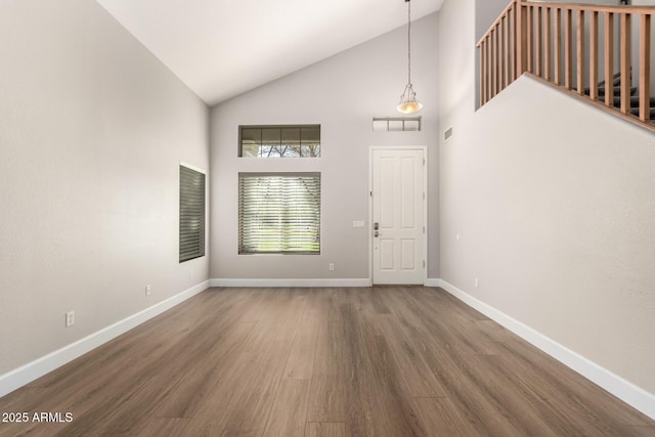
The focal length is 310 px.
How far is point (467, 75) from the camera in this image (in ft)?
14.7

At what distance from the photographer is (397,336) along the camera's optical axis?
10.4ft

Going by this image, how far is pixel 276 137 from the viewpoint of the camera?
19.0ft

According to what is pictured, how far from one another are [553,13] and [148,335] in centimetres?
621

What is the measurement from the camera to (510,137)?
3.35 m

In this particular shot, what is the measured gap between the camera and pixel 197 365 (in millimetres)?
2506

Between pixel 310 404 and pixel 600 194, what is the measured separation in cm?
250

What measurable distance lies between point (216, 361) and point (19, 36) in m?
2.82

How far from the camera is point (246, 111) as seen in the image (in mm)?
5715

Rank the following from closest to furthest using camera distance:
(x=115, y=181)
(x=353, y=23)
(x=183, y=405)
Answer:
(x=183, y=405)
(x=115, y=181)
(x=353, y=23)

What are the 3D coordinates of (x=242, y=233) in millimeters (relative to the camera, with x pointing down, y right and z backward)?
(286, -1592, -5758)

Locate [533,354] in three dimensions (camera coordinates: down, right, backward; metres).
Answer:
(1.20, 1.81, -2.72)

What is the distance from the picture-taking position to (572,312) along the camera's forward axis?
2.49 metres

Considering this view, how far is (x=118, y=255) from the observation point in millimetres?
3215

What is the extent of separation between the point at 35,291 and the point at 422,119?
5.71m

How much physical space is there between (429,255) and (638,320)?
3674 millimetres

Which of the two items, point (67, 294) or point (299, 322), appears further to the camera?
point (299, 322)

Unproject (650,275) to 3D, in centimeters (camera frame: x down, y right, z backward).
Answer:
(35, 198, -189)

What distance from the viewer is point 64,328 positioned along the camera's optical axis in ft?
8.41

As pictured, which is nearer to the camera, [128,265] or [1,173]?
[1,173]

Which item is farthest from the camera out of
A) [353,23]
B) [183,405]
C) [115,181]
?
[353,23]

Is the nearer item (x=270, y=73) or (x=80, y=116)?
(x=80, y=116)

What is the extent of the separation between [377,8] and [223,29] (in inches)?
100.0
